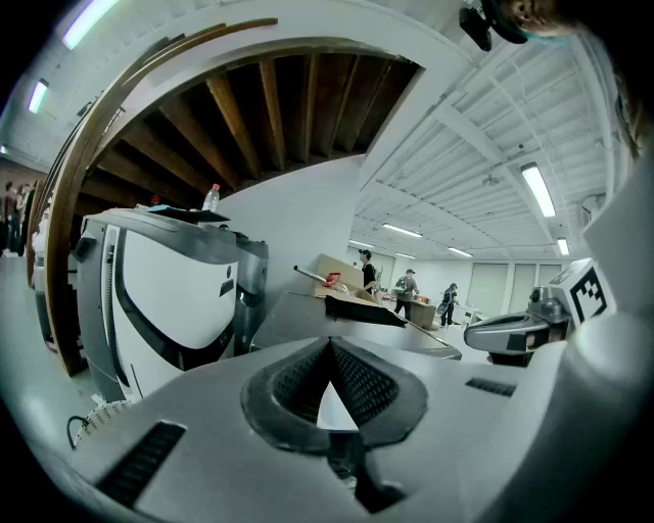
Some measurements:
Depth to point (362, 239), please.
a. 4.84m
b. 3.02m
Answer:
a.
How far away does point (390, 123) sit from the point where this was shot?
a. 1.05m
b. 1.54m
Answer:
a.
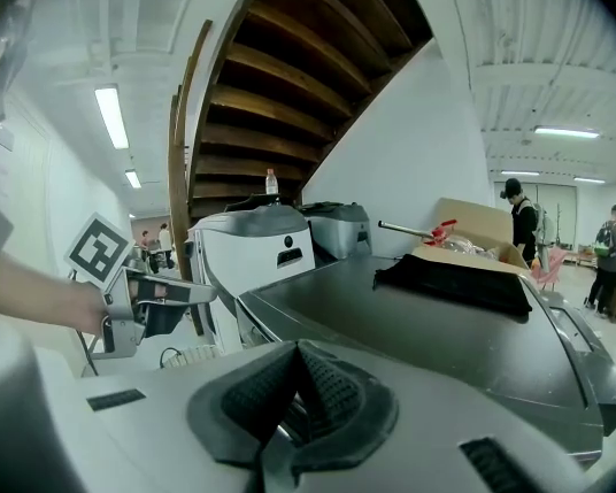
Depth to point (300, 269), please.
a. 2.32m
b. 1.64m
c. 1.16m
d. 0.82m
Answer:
d.
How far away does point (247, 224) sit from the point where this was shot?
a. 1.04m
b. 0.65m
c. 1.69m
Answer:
b.
